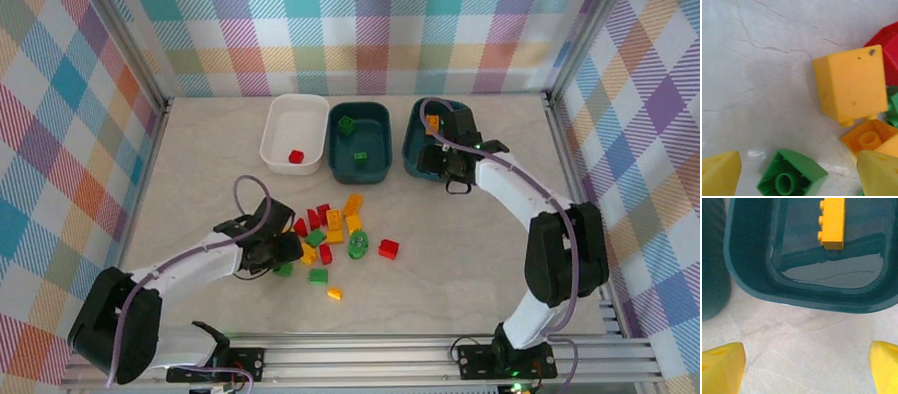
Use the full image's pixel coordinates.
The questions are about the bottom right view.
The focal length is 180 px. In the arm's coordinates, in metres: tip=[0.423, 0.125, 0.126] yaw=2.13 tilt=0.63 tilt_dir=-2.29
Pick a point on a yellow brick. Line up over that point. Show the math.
Yellow brick: pixel (832, 214)
Going straight down, the gripper lands at: (826, 328)
Offset right in the image ≈ 0.013 m
Offset up in the image ≈ 0.112 m
Image right, in the arm's axes = (cos(yaw), sin(yaw)) = (cos(2.13), sin(2.13)) = (-0.531, 0.848)
Image up, in the arm's axes = (-sin(yaw), cos(yaw)) = (-0.848, -0.531)
Move = offset right · image right + offset up · image up = 0.013 · (-0.531, 0.848) + 0.112 · (-0.848, -0.531) = (-0.102, -0.048) m
Goal = tip + move = (0.423, 0.125) + (-0.102, -0.048) = (0.321, 0.077) m
Length of the move = √((-0.102)² + (-0.048)²) = 0.113 m
Lined up before moving (within 0.02 m)? 0.113 ≥ 0.02, so no
